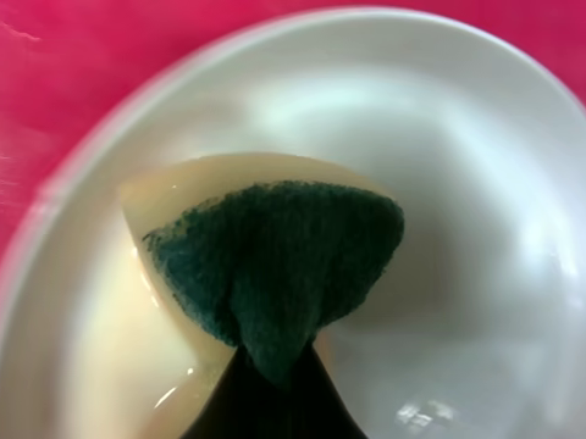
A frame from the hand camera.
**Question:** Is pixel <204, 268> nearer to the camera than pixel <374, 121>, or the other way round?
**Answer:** It's pixel <204, 268>.

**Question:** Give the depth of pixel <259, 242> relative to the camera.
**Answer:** Looks like 8.7 centimeters.

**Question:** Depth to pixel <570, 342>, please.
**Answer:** Its depth is about 14.7 centimeters.

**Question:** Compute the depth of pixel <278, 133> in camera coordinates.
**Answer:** About 10.5 centimeters from the camera.

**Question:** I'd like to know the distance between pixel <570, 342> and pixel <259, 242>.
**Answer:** About 13.0 centimeters.

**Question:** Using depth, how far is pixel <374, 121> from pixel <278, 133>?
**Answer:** About 2.9 centimeters, straight-line.

